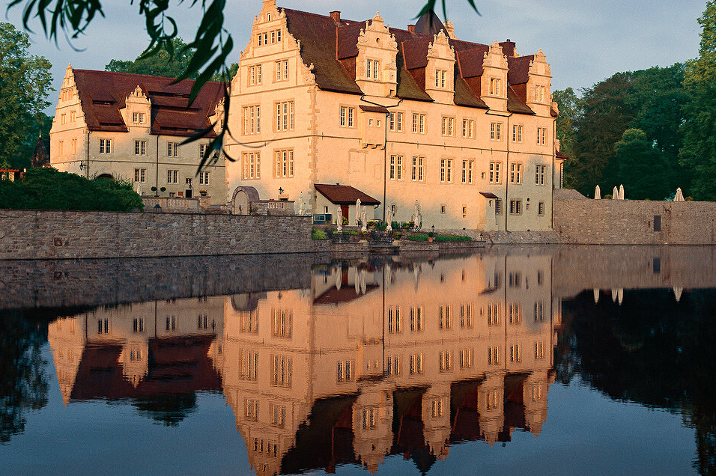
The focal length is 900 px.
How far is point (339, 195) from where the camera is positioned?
61.4m

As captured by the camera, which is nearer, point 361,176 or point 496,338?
point 496,338

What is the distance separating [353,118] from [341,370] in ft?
168

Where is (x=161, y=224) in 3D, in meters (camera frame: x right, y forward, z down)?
(-9.33, 42.81, -0.66)

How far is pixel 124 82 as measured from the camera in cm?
7934

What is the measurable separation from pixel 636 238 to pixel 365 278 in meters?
50.6

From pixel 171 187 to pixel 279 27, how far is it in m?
20.4

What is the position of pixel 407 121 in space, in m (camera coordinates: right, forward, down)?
(3.71, 67.29, -8.68)

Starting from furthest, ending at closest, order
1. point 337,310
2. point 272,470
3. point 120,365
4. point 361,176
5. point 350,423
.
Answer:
point 361,176 → point 337,310 → point 120,365 → point 350,423 → point 272,470

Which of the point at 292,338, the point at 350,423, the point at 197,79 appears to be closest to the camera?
the point at 197,79

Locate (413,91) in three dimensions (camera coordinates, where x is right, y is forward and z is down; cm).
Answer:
(421, 6807, -1104)

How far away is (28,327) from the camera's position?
1817cm

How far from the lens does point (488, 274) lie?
121 ft

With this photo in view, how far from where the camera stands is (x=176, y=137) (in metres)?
77.7

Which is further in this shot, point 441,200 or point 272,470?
point 441,200

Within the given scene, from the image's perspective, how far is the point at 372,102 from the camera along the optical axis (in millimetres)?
65180

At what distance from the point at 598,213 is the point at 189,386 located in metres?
68.4

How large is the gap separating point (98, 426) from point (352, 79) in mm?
56213

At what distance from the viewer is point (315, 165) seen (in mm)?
61873

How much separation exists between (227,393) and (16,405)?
269 cm

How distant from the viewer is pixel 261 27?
65.5 m

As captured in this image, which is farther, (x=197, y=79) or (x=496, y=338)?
(x=496, y=338)

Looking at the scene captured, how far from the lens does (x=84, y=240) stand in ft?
131
